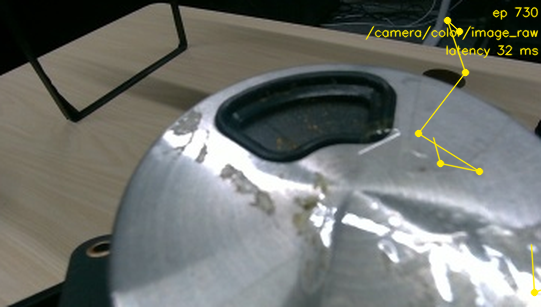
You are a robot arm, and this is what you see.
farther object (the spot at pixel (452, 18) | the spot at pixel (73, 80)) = the spot at pixel (452, 18)
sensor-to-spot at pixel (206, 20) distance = 574 mm
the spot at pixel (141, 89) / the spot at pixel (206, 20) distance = 221 mm
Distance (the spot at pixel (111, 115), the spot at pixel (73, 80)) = 117 mm
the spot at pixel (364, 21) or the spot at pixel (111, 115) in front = the spot at pixel (111, 115)
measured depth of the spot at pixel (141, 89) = 419 mm
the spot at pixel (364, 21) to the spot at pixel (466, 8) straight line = 562 mm
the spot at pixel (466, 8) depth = 1837 mm
